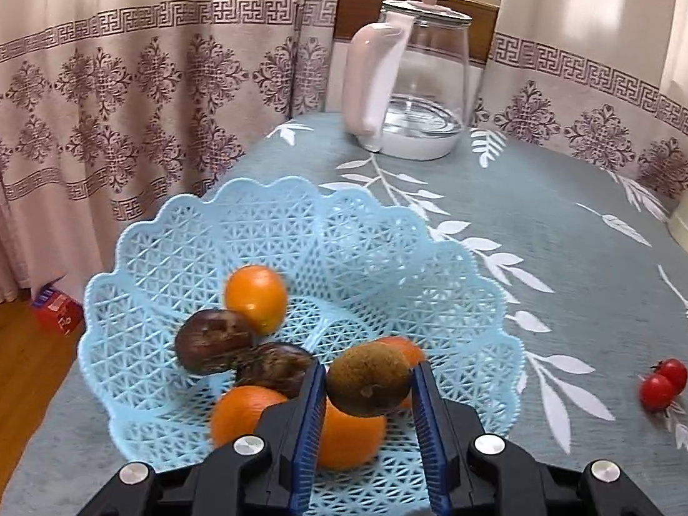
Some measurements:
(1) Find the true width of the brown kiwi.
Solution: 2.5 centimetres
(2) Report the depth value at the brown kiwi.
Solution: 10.9 centimetres
